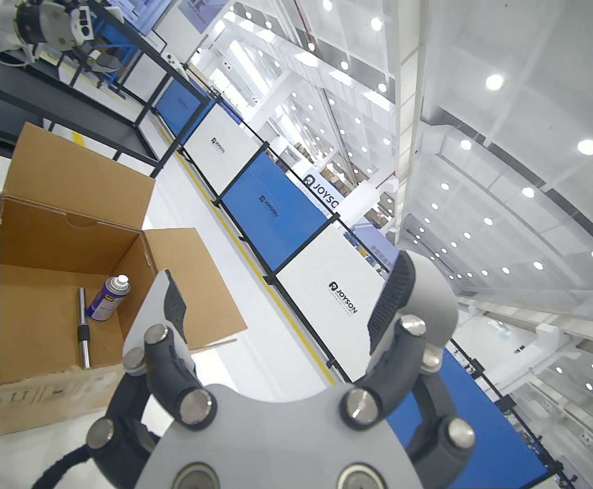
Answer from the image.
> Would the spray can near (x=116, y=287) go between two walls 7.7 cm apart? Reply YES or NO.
YES
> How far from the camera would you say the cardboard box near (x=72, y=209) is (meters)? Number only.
0.388
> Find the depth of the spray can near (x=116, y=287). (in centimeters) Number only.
40.3
